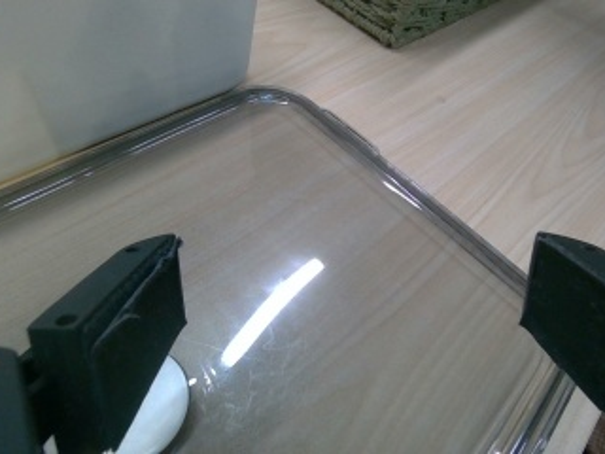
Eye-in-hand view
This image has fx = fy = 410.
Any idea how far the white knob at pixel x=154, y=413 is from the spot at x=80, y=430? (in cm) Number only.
6.8
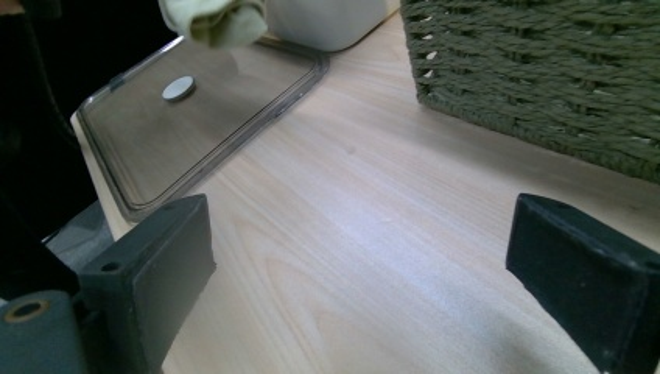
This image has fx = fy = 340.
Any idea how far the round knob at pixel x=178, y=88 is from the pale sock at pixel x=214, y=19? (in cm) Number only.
16.8
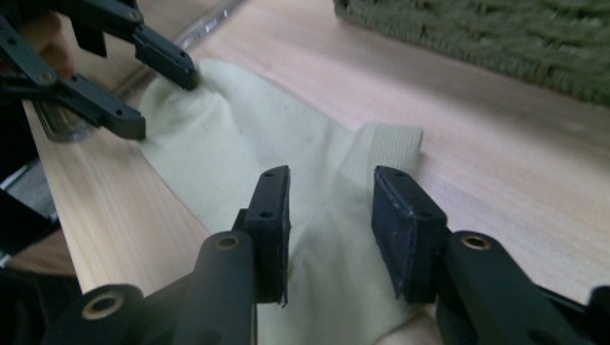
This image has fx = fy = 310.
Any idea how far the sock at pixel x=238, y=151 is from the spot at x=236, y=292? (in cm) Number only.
11.4
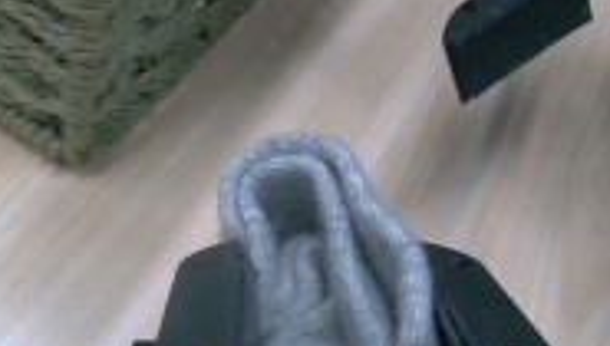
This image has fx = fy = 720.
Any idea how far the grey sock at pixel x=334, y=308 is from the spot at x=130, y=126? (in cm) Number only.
11.9
